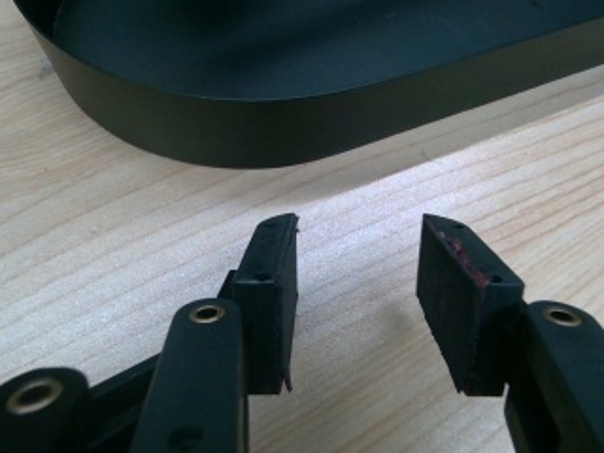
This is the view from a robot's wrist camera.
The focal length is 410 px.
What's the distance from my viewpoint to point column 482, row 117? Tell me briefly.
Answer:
Measured from the camera, point column 482, row 117 is 152 millimeters away.
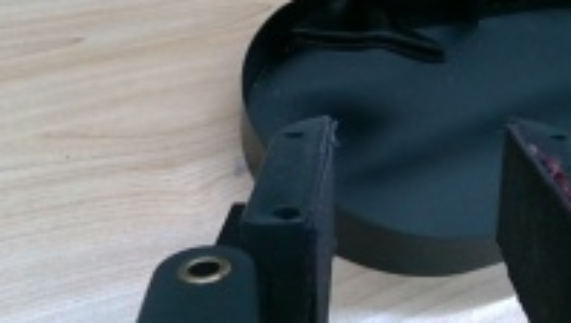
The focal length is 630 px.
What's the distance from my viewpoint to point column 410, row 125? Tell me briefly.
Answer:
Measured from the camera, point column 410, row 125 is 292 millimeters away.
